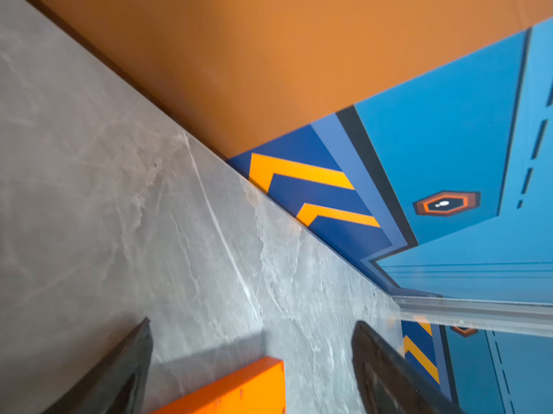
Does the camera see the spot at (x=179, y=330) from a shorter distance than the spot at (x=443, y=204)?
Yes
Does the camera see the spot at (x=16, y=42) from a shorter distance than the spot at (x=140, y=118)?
Yes
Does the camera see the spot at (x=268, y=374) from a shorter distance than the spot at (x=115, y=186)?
No
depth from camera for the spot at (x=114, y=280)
0.086 meters
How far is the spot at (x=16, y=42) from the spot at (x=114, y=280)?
0.085 meters
